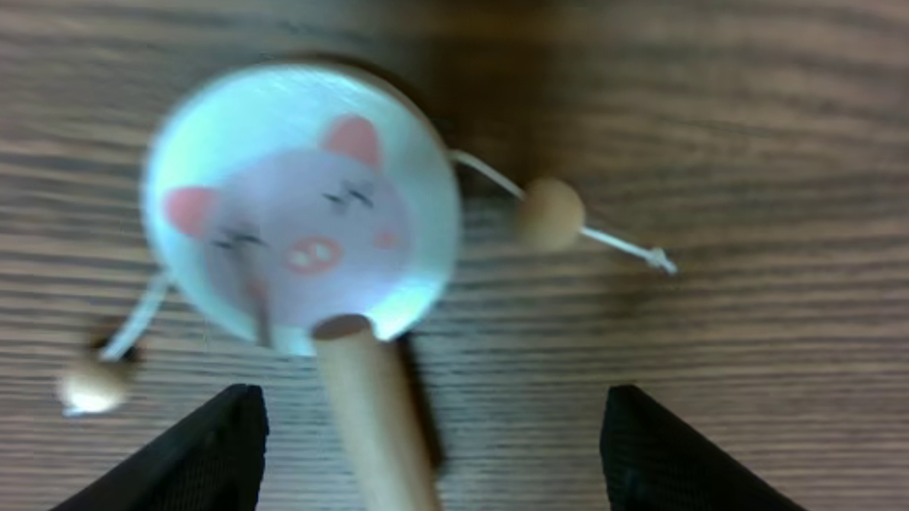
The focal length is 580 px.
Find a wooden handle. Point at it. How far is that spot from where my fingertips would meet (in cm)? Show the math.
Where the fingertips would meet: at (423, 420), depth ≈ 9.5 cm
Wooden handle: at (361, 370), depth ≈ 10.0 cm
Ahead = object depth - fingertip depth = 10.0 - 9.5 = 0.5 cm
Right of the fingertips ≈ -1.1 cm
Down from the fingertips ≈ -0.7 cm
Total distance = sqrt(ahead^2 + right^2 + down^2) = sqrt(0.5^2 + (-1.1)^2 + (-0.7)^2) = 1.4 cm
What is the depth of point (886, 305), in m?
0.111
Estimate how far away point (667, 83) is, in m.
0.092
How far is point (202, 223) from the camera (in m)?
0.091
